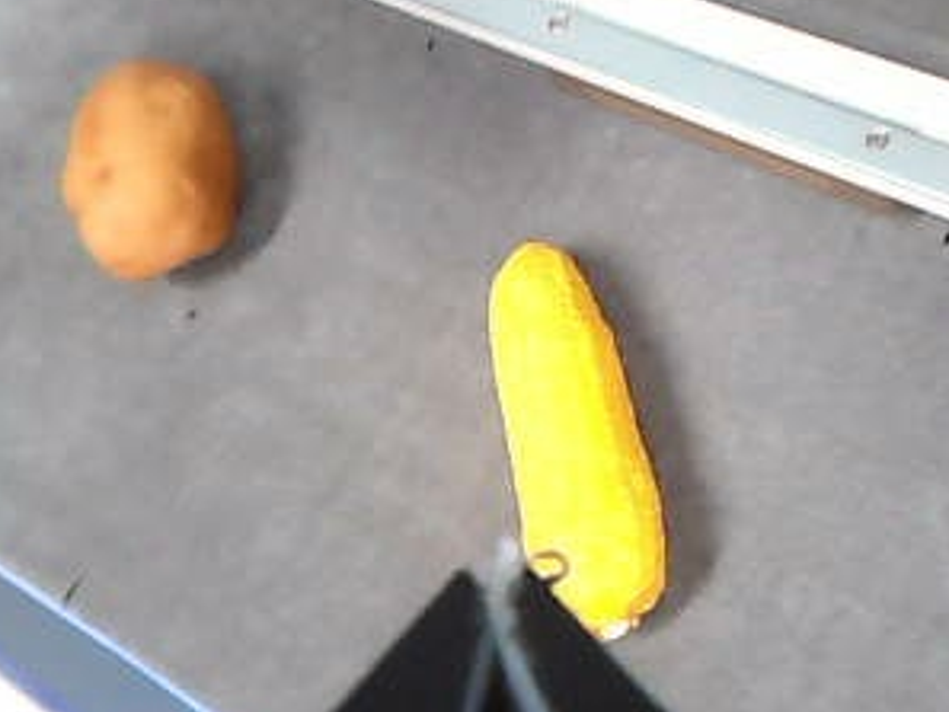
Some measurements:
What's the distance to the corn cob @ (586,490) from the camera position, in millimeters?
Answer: 433 mm
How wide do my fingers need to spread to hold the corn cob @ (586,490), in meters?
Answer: 0.040 m
